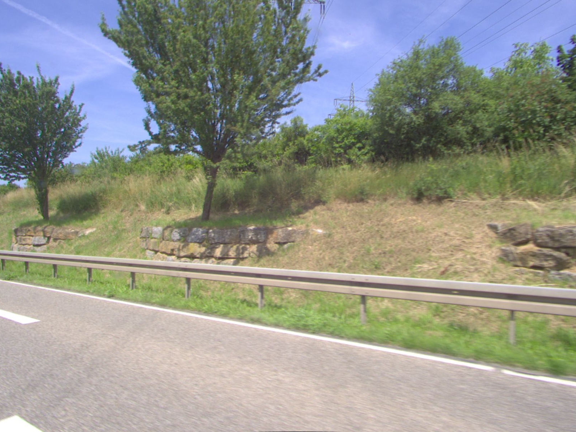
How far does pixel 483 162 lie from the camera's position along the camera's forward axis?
32.4 ft

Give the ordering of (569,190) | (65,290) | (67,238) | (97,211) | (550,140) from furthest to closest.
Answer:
1. (97,211)
2. (67,238)
3. (550,140)
4. (65,290)
5. (569,190)

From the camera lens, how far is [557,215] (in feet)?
23.0

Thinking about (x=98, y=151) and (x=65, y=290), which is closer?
(x=65, y=290)

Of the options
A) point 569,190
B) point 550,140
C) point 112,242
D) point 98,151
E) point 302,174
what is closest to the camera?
point 569,190

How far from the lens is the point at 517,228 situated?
6690 mm

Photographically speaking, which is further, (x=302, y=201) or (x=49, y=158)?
(x=49, y=158)

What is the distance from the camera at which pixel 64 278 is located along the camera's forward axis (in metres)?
10.6

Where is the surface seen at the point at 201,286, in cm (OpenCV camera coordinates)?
(-222, 174, 907)

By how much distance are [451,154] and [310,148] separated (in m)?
5.88

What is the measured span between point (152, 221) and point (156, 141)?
5.55m

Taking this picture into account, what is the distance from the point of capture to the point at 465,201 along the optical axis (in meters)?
9.01

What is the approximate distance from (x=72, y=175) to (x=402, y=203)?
24510mm

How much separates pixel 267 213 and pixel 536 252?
7.59 meters

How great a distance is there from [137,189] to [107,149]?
36.4 feet

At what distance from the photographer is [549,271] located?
614 cm

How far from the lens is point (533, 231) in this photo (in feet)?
21.2

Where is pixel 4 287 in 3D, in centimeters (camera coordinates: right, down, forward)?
(-733, 179, 927)

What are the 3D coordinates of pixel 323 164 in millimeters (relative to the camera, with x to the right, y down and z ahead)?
(1522, -2105, 15089)

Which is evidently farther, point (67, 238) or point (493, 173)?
point (67, 238)

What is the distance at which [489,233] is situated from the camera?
7589mm

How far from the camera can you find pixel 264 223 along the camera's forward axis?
34.7 ft

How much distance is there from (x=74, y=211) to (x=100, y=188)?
5.90 feet
